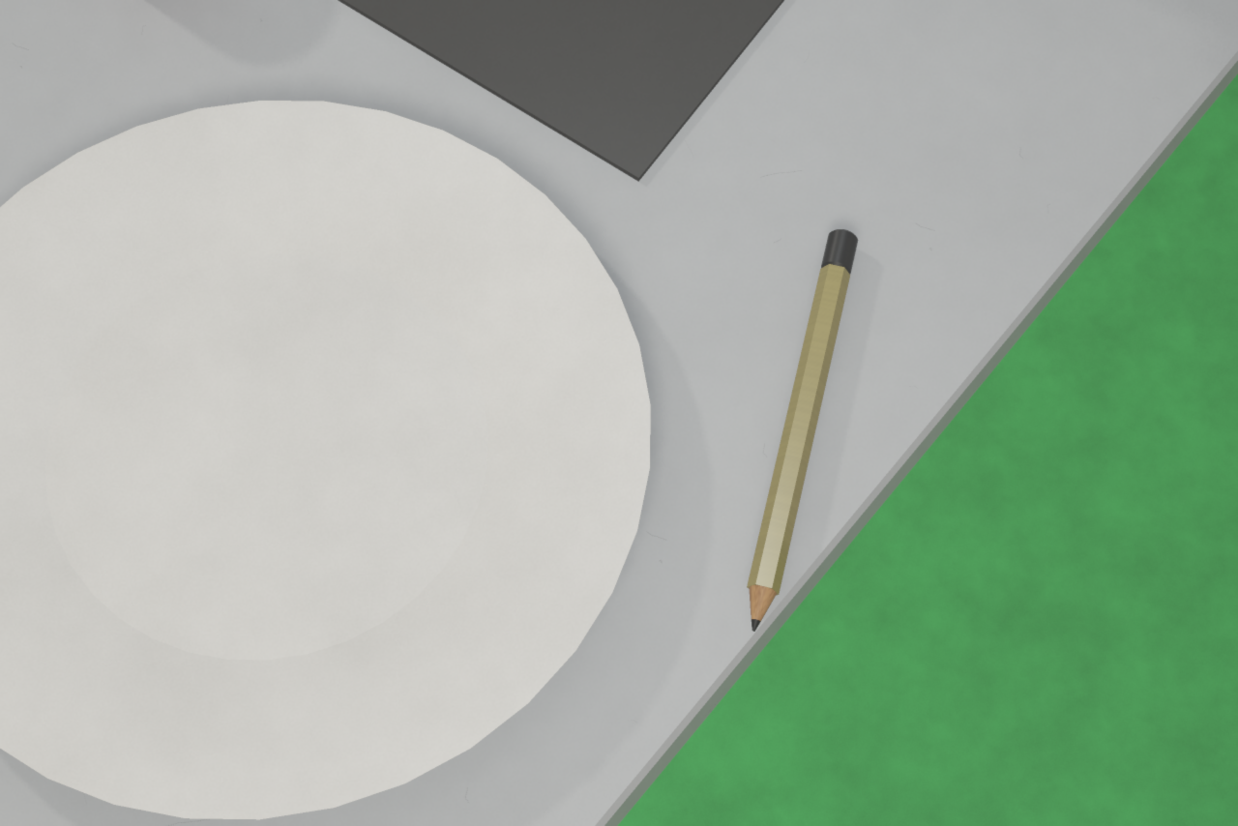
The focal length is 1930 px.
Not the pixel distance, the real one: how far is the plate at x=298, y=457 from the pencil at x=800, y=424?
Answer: It comes to 16.7 cm.
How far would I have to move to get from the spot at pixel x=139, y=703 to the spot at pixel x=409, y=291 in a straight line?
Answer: roughly 16.7 cm
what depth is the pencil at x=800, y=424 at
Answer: 64.2 cm or so.
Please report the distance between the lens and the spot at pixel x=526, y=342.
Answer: The depth is 65.4 cm.
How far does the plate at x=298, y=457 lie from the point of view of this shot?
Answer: Roughly 64.3 cm.
